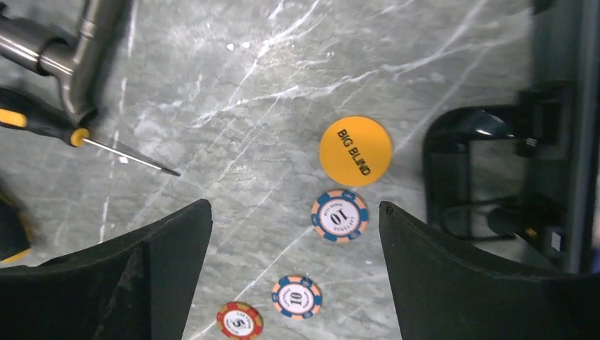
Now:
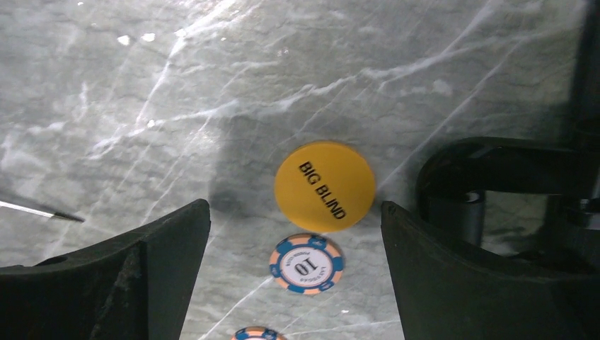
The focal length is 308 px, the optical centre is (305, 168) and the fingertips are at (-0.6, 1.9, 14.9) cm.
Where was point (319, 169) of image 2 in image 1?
[351, 135]
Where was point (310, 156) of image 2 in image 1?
[346, 126]
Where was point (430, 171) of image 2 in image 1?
[430, 134]
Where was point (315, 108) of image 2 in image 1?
[350, 91]
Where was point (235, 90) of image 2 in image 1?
[297, 79]
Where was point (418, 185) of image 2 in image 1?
[423, 150]
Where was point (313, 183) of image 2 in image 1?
[347, 145]
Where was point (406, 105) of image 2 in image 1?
[413, 90]
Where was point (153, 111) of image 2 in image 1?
[241, 93]
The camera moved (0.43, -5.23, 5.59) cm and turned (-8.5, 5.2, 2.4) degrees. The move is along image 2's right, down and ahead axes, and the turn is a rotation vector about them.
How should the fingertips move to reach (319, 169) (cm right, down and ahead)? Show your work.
Same point in image 1: (351, 135)
Lens distortion: small
Without the rotation = (351, 135) rotated by (8.5, -5.2, -2.4) degrees = (321, 87)
Shift in y = 87 - 169 = -82 px
Pixels from centre = 87 - 168 = -81 px
Depth = (focal length · move down - pixels from centre · move ahead) / shift = (308 · (-5.23) - (-81) · 5.59) / (-82) = (-1610.84 - (-452.79)) / (-82) = -1158.05 / (-82) = 14.1 cm
Right of the camera = (x - centre x) · depth / focal length = (319 - 305) · 14.1 / 308 = 0.6 cm
Down from the camera = (y - centre y) · depth / focal length = (169 - 168) · 14.1 / 308 = 0.0 cm
From the fingertips = (right, down, depth) - fingertips = (0.6, 0.0, 14.1) - (-0.6, 1.9, 14.9) = (1.2, -1.9, -0.8) cm
Would closing now pinch that exact spot? maybe
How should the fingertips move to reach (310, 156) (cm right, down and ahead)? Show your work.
Same point in image 1: (346, 126)
Lens distortion: small
Without the rotation = (346, 126) rotated by (8.5, -5.2, -2.4) degrees = (316, 77)
Shift in y = 77 - 156 = -79 px
Pixels from centre = 77 - 168 = -91 px
Depth = (focal length · move down - pixels from centre · move ahead) / shift = (308 · (-5.23) - (-91) · 5.59) / (-79) = (-1610.84 - (-508.69)) / (-79) = -1102.15 / (-79) = 14.0 cm
Right of the camera = (x - centre x) · depth / focal length = (310 - 305) · 14.0 / 308 = 0.2 cm
Down from the camera = (y - centre y) · depth / focal length = (156 - 168) · 14.0 / 308 = -0.5 cm
From the fingertips = (right, down, depth) - fingertips = (0.2, -0.5, 14.0) - (-0.6, 1.9, 14.9) = (0.8, -2.4, -0.9) cm
Would closing now pinch that exact spot? no
